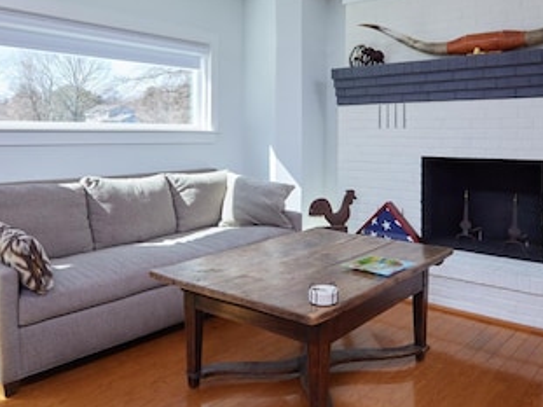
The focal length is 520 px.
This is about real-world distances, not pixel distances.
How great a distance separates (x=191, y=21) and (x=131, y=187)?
62.4 inches

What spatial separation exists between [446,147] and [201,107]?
6.88ft

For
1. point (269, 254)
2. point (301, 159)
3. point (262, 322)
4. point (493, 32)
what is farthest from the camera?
point (301, 159)

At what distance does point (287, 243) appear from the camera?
2965 millimetres

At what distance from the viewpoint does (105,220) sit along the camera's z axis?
335 cm

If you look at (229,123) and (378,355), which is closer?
(378,355)

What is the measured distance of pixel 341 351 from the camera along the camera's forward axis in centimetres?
278

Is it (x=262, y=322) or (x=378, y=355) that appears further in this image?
(x=378, y=355)

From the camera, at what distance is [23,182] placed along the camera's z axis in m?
3.32

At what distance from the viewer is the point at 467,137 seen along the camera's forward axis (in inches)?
148

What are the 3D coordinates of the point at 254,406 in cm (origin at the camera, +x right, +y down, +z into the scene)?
(-7, 87, 238)

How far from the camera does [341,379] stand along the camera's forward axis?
102 inches

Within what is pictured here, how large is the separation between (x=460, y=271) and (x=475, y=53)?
1.56m

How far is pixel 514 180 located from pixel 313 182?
1657mm

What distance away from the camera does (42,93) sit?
3501 millimetres

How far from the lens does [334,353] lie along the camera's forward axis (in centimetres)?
275

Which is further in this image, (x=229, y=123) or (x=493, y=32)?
(x=229, y=123)

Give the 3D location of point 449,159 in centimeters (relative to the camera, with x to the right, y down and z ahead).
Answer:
(140, -35, 402)

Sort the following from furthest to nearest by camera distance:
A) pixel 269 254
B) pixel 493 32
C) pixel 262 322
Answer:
pixel 493 32
pixel 269 254
pixel 262 322

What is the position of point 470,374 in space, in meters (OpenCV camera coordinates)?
(0.99, 0.83, 2.67)

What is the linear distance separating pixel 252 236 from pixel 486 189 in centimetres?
192

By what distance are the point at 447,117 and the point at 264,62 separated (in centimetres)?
170

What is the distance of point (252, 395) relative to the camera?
97.2 inches
